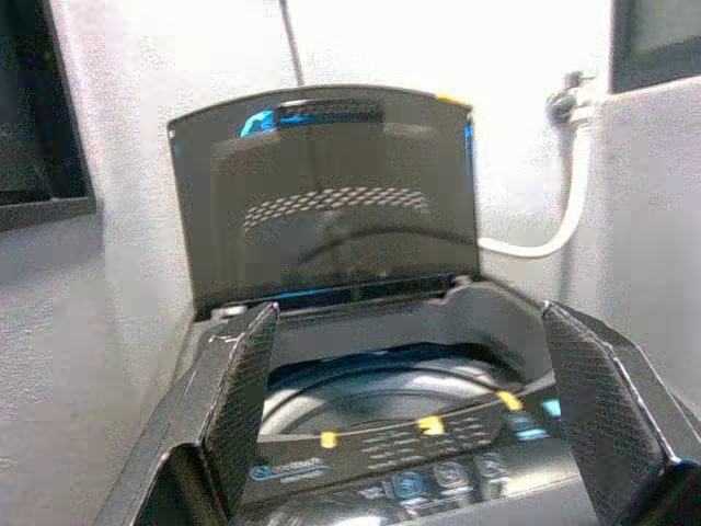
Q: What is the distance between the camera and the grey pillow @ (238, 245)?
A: I don't see any grey pillow in this image.
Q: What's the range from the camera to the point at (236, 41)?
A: Approximately 66.4 cm.
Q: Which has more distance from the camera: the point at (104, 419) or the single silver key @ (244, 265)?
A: I don't see a single silver key.
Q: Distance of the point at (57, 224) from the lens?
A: It's about 57.4 cm away.
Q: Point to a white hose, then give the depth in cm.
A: (576, 199), 76.9 cm
